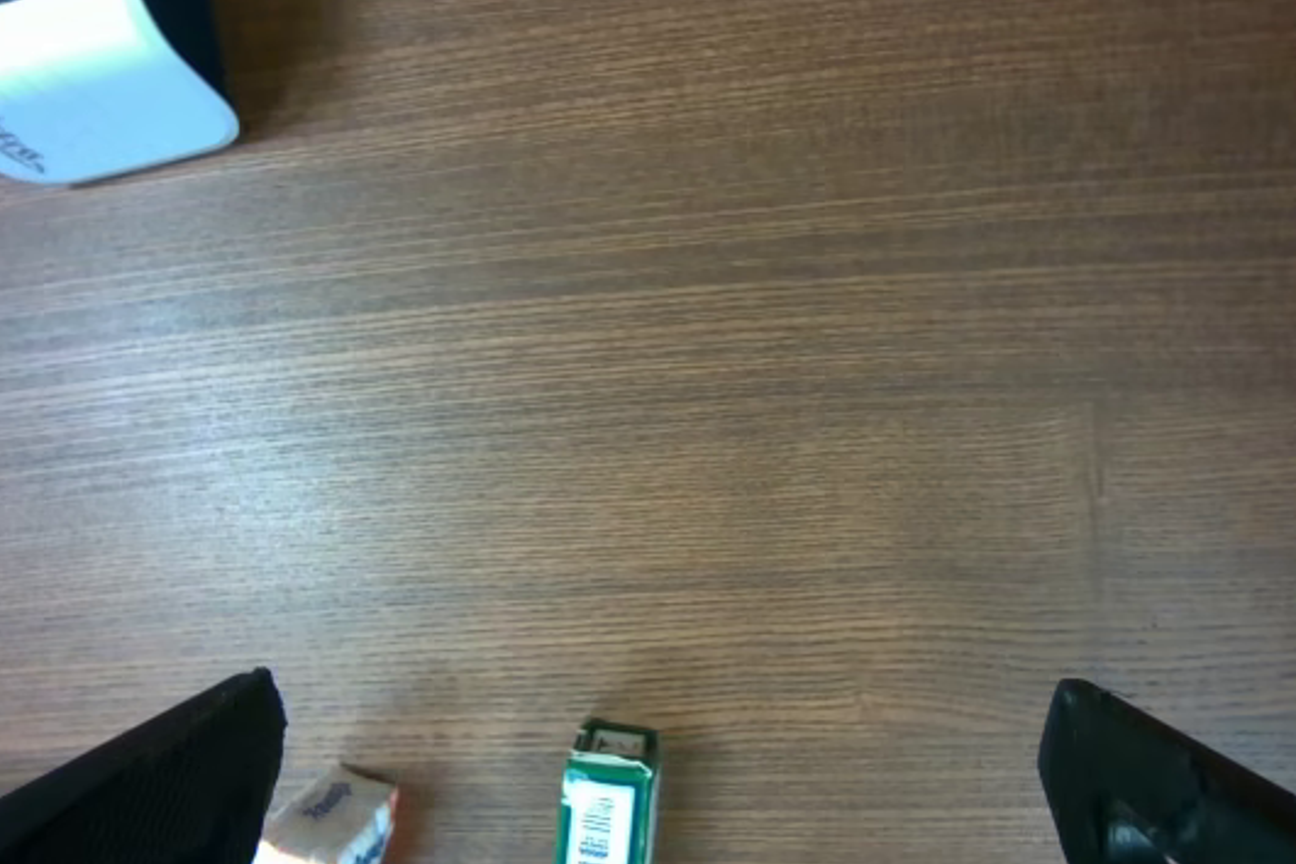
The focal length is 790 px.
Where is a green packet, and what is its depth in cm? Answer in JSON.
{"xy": [611, 767], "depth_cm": 22.8}
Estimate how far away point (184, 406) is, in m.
0.28
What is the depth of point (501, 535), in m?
0.27
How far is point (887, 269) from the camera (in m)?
0.26
